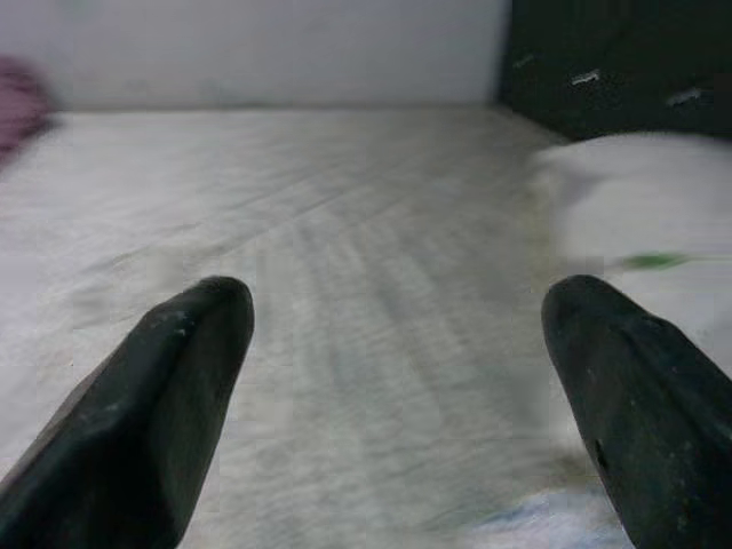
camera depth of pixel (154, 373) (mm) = 63
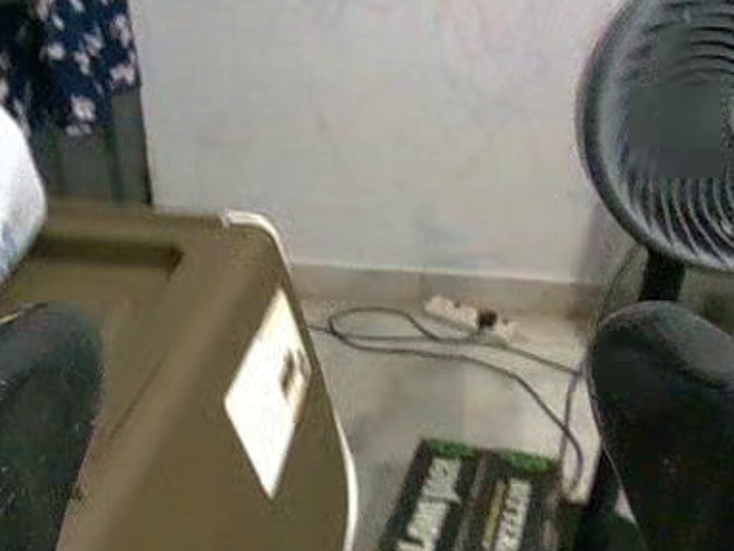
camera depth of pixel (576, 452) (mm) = 1238
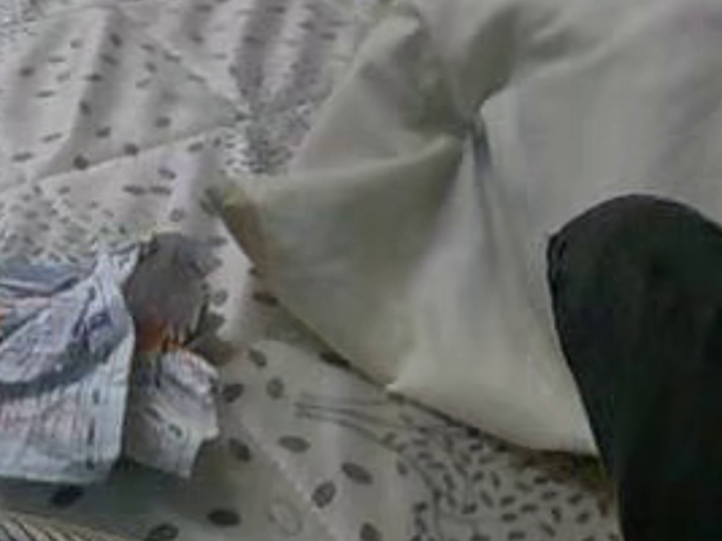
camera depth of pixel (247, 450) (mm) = 314
